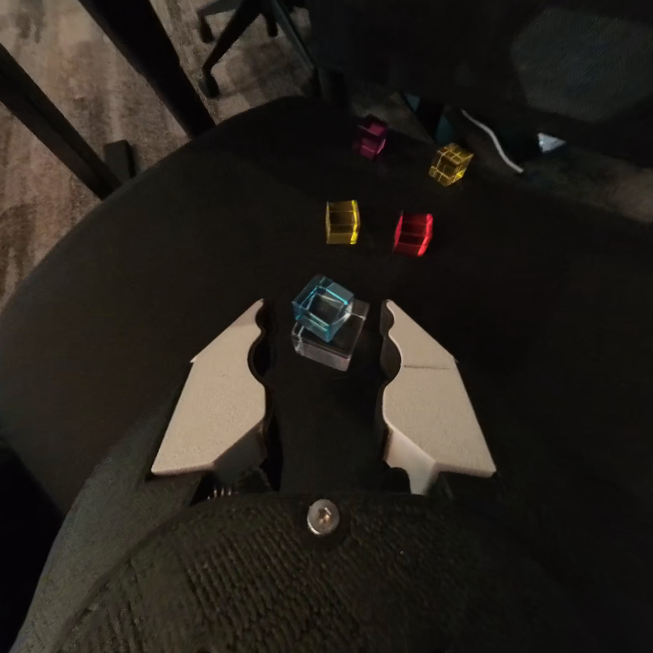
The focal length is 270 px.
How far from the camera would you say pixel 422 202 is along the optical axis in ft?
0.850

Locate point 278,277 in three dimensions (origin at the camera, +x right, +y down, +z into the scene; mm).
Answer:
(-39, -40, 223)

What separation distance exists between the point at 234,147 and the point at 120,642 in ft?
1.058

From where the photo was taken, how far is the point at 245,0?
0.925m

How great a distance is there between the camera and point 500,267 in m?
0.224

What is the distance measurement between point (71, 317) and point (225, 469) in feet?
0.744

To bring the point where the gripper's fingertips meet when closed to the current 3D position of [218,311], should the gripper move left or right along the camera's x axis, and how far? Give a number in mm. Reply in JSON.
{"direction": "left", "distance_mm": 83}

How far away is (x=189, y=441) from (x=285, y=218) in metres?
0.217

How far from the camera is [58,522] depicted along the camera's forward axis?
17.7 centimetres

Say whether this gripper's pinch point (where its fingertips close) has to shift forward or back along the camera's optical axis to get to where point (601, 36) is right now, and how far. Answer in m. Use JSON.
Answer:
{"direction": "forward", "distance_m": 0.046}

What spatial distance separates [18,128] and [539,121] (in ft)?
5.340

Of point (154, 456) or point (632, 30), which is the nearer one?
point (154, 456)

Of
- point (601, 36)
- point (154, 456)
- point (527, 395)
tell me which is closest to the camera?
point (154, 456)

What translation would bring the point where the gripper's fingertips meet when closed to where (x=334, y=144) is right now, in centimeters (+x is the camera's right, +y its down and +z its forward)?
(0.8, -17.5, 13.0)

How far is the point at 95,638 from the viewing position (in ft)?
0.124

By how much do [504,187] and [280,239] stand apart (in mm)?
225

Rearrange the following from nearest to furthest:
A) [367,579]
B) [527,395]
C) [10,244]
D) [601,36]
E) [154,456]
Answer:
[367,579]
[154,456]
[527,395]
[601,36]
[10,244]

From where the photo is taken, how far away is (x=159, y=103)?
1040 millimetres

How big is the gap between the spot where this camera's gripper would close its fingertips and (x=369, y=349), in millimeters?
64

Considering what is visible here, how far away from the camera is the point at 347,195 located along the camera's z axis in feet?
0.847

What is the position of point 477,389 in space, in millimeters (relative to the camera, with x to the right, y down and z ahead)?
(46, 19, 83)

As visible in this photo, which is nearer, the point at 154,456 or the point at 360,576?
the point at 360,576

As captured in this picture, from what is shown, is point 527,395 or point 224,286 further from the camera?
point 224,286

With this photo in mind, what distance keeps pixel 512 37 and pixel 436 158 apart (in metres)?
0.097

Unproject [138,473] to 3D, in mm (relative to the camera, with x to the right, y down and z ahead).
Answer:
(-42, 33, 61)

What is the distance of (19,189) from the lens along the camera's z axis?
2.950ft

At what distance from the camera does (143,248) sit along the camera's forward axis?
0.742 feet
